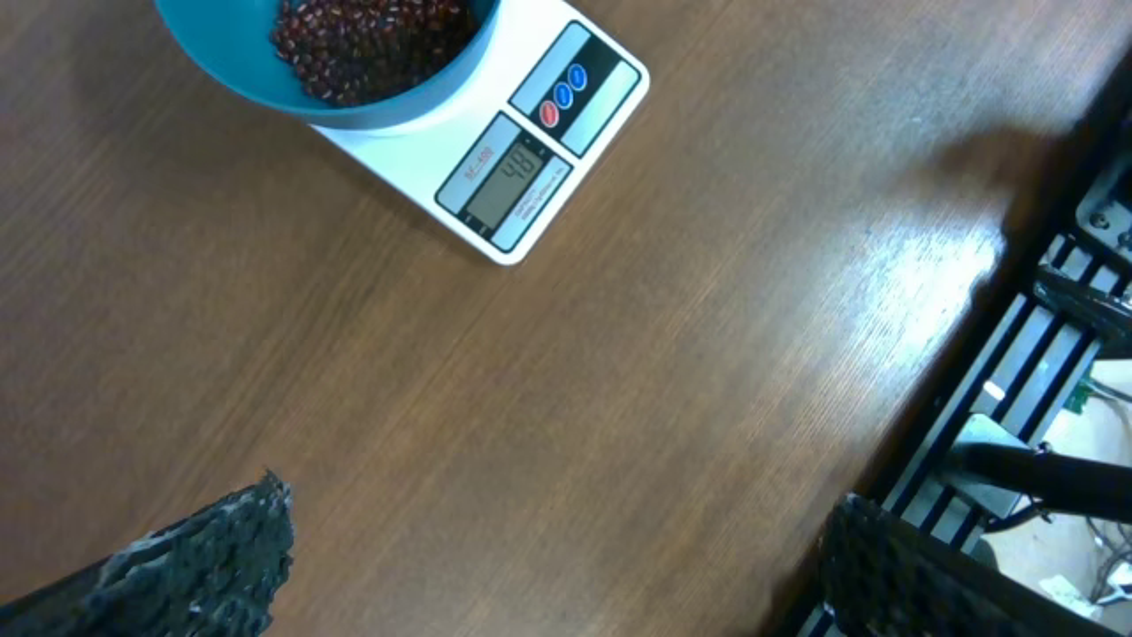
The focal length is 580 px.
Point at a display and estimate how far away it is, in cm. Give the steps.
Position in the image: (517, 170)
Endpoints: (479, 221), (531, 151)
Size in pixels = sqrt((531 - 479)^2 + (221 - 151)^2) = 87 px
Actual size: about 5.2 cm
Distance from the camera = focal length * actual size / size in pixels = 580 * 5.2 / 87 = 34.7 cm
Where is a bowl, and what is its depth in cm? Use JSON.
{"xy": [218, 27], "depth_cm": 28.5}
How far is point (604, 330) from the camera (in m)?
0.358
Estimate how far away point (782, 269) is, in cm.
36.6
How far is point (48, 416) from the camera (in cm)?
33.9
